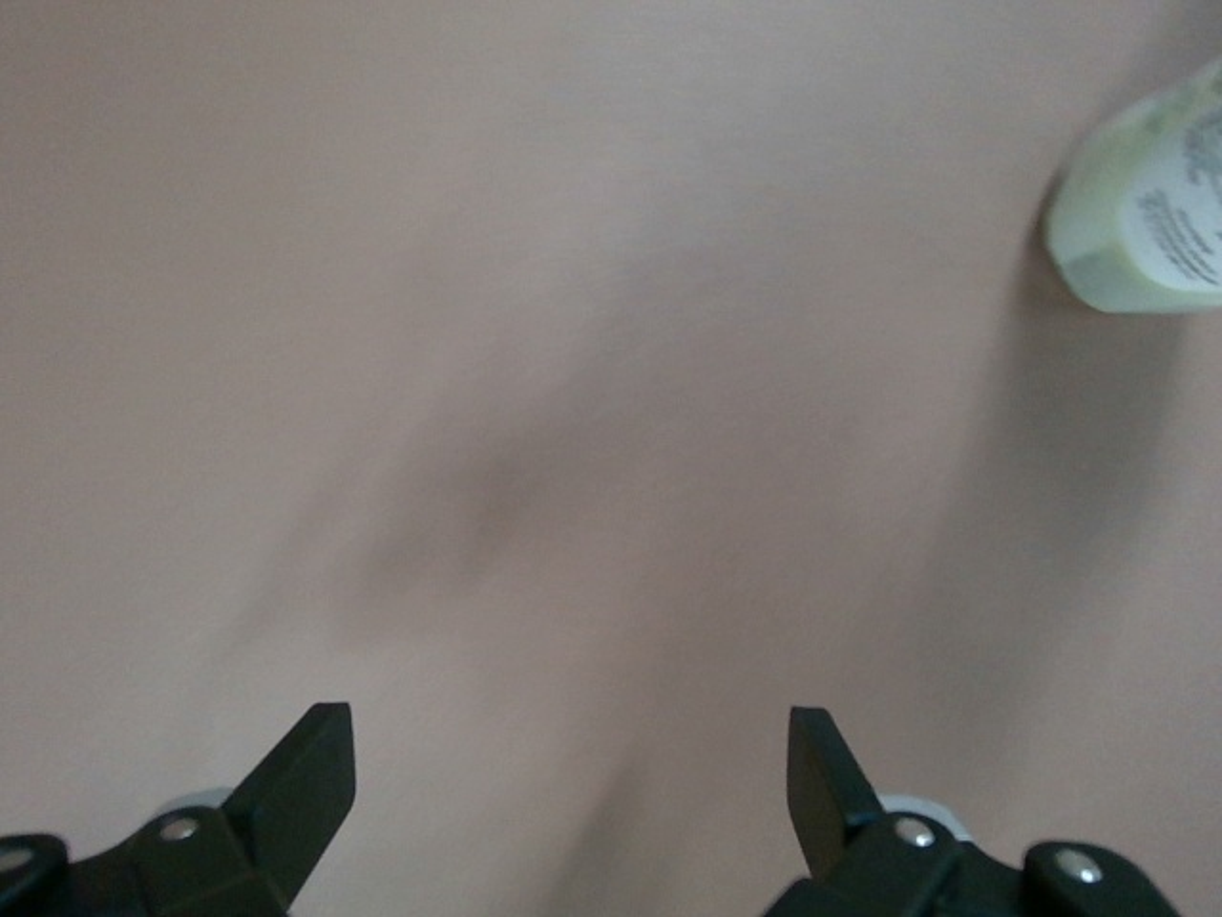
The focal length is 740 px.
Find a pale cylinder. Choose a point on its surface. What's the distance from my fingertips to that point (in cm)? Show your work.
Where the fingertips would meet: at (570, 746), depth ≈ 16.4 cm
Pale cylinder: at (1146, 201), depth ≈ 23.2 cm
Forward = object depth - fingertip depth = 23.2 - 16.4 = 6.8 cm
Right of the fingertips ≈ 17.8 cm
Down from the fingertips ≈ -14.6 cm
Straight-line distance = √(forward² + right² + down²) = √(6.8² + 17.8² + (-14.6)²) = 24.0 cm
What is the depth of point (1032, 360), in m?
0.273
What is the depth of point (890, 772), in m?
0.254
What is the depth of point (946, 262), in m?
0.269
